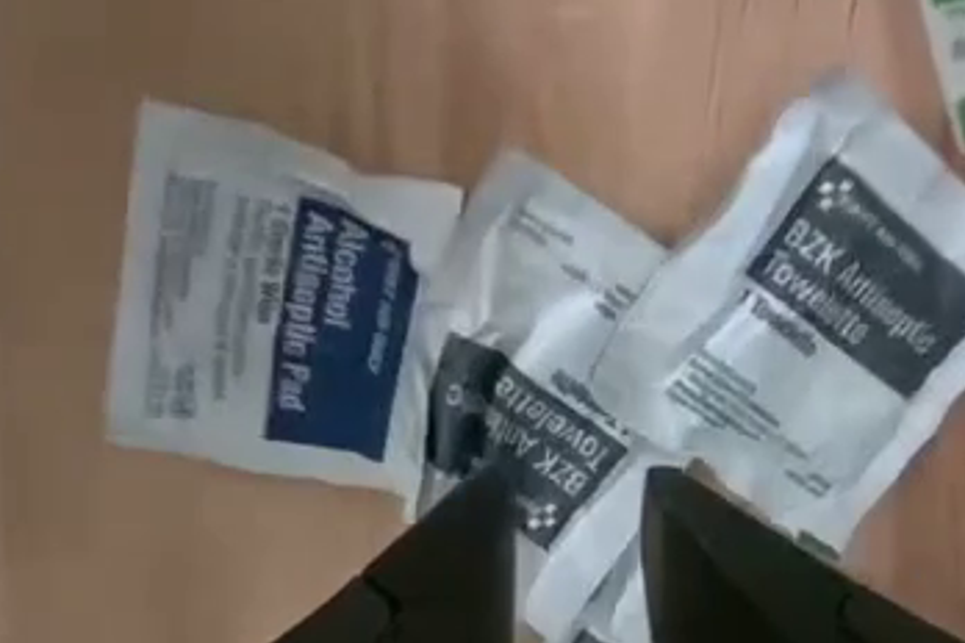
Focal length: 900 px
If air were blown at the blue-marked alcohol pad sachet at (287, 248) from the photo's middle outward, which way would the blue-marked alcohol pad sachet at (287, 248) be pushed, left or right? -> left
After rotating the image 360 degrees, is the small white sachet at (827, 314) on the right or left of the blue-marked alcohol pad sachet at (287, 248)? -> right
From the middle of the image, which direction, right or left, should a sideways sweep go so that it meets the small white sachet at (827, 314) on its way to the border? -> right
